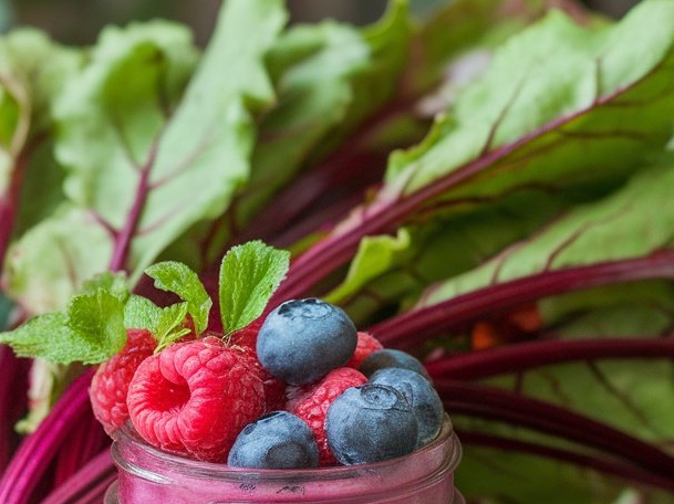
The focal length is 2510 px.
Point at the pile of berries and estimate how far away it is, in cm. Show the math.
Pixel: (273, 392)
Endpoints: (91, 389), (439, 401)
Size in the image = sqrt((439 - 91)**2 + (401 - 389)**2) = 348 px
Actual size ~ 6.9 cm
Distance = focal length * actual size / size in the image = 2510 * 6.9 / 348 = 49.8 cm
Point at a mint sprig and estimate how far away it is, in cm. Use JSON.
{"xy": [133, 311], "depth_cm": 51.1}
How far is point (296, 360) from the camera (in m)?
0.495
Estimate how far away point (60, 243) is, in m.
0.641
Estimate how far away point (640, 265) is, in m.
0.617
